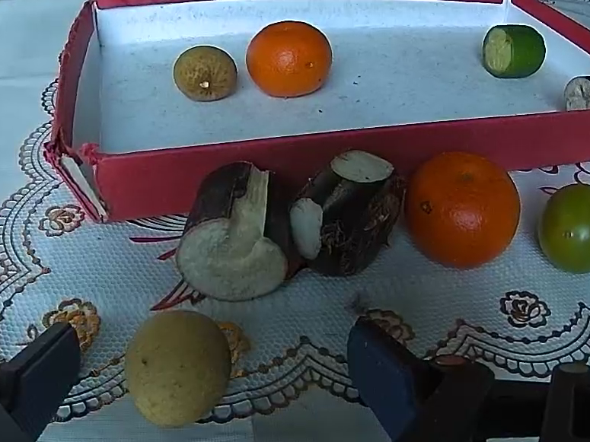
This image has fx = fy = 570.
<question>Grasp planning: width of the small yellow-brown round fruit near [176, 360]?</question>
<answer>2.8 centimeters</answer>
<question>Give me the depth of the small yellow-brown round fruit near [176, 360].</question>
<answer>13.8 centimeters</answer>
